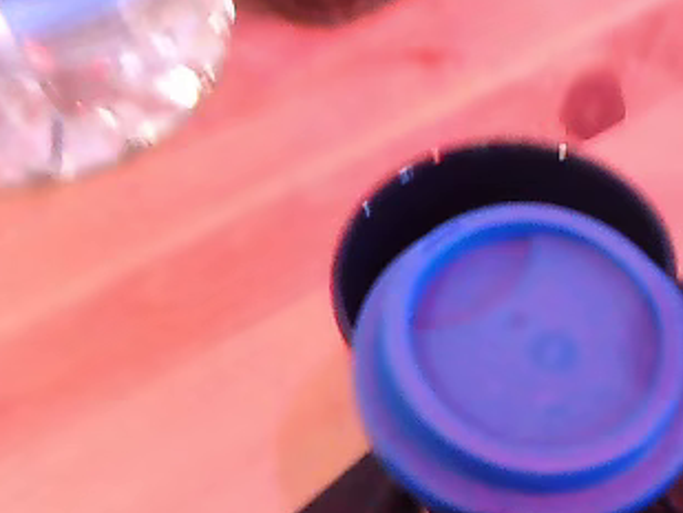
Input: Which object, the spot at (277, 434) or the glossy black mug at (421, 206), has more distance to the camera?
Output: The spot at (277, 434)
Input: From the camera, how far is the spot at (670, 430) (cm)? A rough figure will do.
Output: About 9 cm
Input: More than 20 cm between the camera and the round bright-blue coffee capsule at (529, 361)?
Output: No
